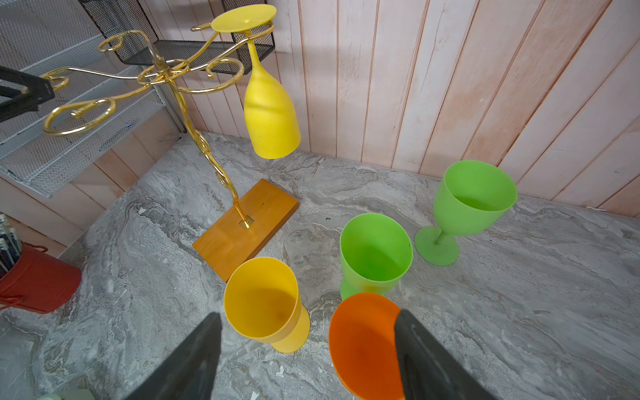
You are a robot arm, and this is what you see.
Q1. what correction lines the end effector up with the yellow disc at 247,17? horizontal and vertical
(A) left by 7.0 cm and up by 14.5 cm
(B) left by 7.0 cm and down by 14.5 cm
(C) right by 7.0 cm and up by 14.5 cm
(D) right by 7.0 cm and down by 14.5 cm
A1. A

Q2. Find the distance between the yellow disc at 247,17 and the camera.
(A) 13.2 cm
(B) 49.3 cm
(C) 95.3 cm
(D) 25.5 cm
A2. D

